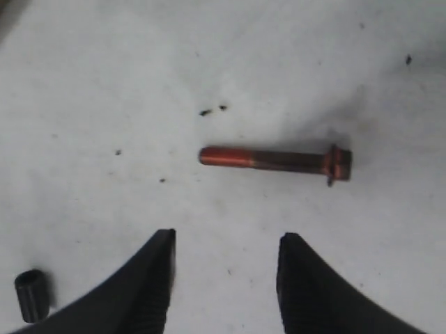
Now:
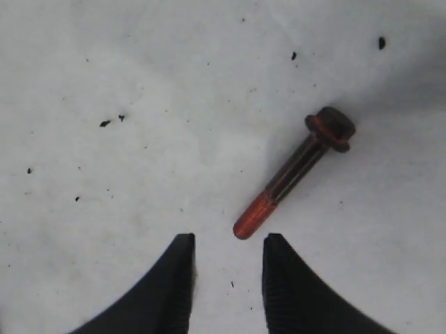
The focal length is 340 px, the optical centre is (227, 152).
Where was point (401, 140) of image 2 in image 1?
out of view
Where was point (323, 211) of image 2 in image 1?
[407, 184]
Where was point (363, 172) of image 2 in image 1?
out of view
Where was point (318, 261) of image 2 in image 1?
[397, 238]
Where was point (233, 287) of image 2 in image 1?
hidden
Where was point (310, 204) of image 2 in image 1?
[393, 178]
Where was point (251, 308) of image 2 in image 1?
hidden
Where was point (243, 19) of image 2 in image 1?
out of view
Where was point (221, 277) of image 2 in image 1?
hidden
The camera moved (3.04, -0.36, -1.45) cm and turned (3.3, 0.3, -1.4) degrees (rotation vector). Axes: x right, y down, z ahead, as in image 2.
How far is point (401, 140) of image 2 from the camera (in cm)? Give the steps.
Match in image 1: out of view, so can't triangulate
Depth by eye ≈ 14.2 cm
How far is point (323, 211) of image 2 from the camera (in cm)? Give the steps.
Match in image 1: (407, 184)
Lens distortion: small
Corrected for the turn = (407, 184) rotated by (-3.3, -0.3, 1.4) degrees = (405, 208)
Shift in x = 405 − 323 = 82 px
Pixels from centre = 405 − 227 = 178 px
Depth = (focal length × move right − pixels from centre × move ahead) / shift = (340 × 3.04 − 178 × (-1.45)) / 82 = (1033.6 − (-258.1)) / 82 = 1291.7 / 82 = 15.8 cm
